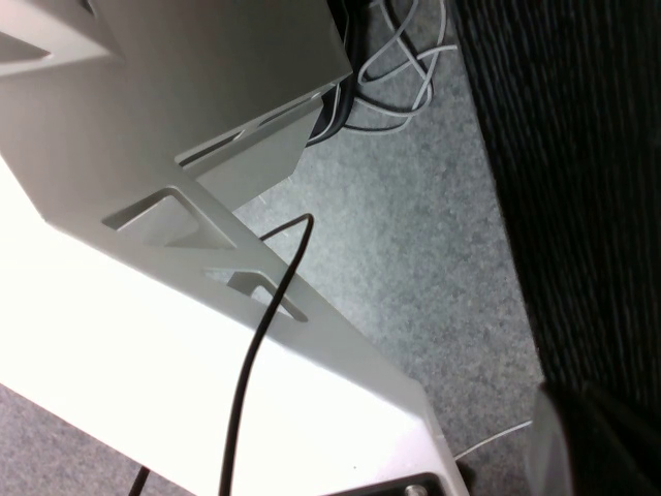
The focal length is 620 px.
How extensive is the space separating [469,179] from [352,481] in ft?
2.388

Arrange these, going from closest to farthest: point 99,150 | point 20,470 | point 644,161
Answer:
point 644,161
point 99,150
point 20,470

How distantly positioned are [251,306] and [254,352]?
0.042 metres

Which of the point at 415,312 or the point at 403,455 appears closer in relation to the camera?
the point at 403,455

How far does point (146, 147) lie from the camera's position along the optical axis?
386 millimetres

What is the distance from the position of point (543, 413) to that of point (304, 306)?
0.698 feet

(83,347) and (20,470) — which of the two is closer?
(83,347)

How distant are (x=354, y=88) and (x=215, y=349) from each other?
67.8 centimetres

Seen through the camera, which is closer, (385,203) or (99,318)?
(99,318)

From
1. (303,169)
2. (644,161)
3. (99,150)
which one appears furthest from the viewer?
(303,169)

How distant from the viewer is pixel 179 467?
1.003 ft

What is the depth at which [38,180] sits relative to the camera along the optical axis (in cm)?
30.6

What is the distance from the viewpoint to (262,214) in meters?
1.027

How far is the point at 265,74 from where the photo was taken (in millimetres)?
550

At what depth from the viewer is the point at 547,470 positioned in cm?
10.5

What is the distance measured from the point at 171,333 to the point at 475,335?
838 millimetres

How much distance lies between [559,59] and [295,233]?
85.7 cm

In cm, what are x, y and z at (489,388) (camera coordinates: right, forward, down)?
(29.0, 109.2, 23.2)

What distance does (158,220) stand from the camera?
364 millimetres

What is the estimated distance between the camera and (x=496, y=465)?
115.6 cm

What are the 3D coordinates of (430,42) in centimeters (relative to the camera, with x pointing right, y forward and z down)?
(14.4, 83.6, -28.3)

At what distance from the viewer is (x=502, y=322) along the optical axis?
1.029 meters

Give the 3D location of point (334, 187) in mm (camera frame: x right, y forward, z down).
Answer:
(19, 983, -107)
